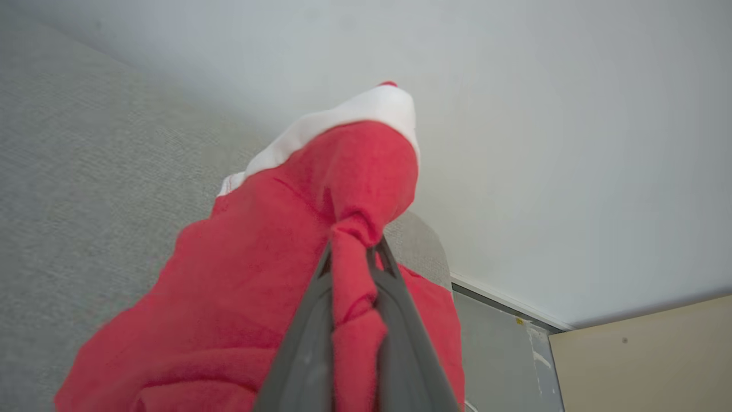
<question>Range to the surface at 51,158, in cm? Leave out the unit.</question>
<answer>17.3</answer>
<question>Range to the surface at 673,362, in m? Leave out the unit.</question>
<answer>0.550</answer>
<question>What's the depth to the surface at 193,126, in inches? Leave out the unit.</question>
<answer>9.7</answer>
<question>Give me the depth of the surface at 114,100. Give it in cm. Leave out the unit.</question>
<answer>22.0</answer>
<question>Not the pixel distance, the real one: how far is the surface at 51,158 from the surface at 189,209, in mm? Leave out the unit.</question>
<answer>88</answer>
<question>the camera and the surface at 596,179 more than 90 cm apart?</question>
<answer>no</answer>
